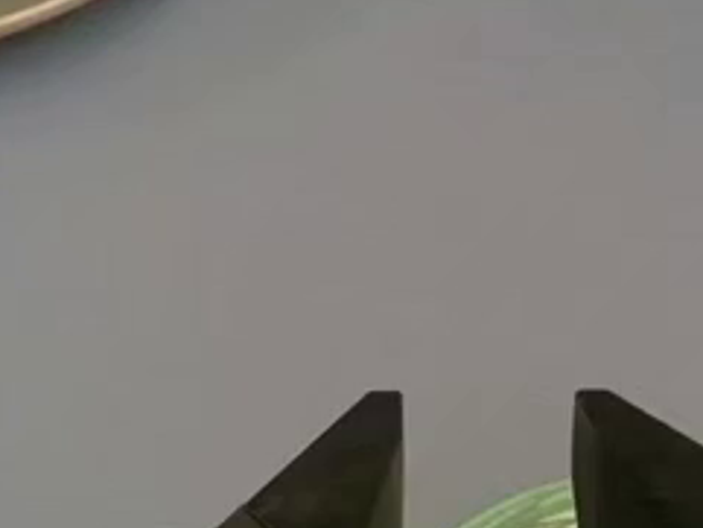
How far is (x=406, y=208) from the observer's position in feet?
0.910

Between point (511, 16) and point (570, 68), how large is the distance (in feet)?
0.096

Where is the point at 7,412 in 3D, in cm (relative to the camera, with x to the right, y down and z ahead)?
(-8.2, 3.6, 22.9)

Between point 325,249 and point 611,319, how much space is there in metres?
0.083

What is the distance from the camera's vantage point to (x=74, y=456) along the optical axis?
0.225m

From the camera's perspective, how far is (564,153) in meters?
0.297

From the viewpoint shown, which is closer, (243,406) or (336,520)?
(336,520)

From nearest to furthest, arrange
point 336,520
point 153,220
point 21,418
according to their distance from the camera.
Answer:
1. point 336,520
2. point 21,418
3. point 153,220

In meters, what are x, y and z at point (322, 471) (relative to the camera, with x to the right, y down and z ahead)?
(-0.002, 0.018, 0.082)

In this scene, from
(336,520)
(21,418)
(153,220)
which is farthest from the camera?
(153,220)

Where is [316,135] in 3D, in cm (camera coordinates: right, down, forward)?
(-1.0, -3.9, 28.8)

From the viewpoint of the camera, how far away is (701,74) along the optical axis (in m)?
0.325

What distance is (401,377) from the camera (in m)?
0.246

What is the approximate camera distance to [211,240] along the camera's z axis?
263 mm

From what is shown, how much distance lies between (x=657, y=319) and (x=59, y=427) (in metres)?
0.163

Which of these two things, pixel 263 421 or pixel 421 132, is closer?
pixel 263 421

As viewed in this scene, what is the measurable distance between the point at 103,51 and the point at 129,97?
0.021 meters

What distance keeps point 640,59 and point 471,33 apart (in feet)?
0.199

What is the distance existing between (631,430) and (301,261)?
0.176 m

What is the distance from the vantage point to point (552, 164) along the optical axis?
293 mm

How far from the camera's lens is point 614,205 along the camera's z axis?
0.942 ft

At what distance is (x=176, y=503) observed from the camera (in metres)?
0.222

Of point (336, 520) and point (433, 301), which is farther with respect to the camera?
point (433, 301)
